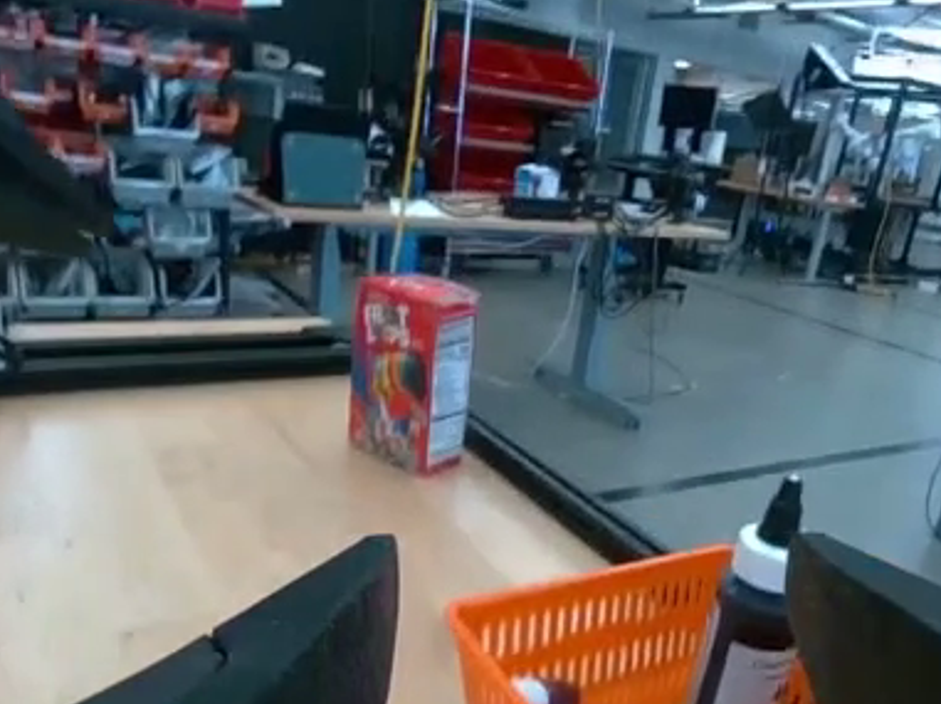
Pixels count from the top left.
1. After a 10 cm push forward along its pointing axis, is the end effector still shy of the orange tray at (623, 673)?
yes
2. How much up or down, in tool terms, separates the jaws' aim from the orange tray?
Nudge it 16 cm down.
3. what's the forward distance to the red carton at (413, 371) from the fingertips along the gripper's axis
About 39 cm.
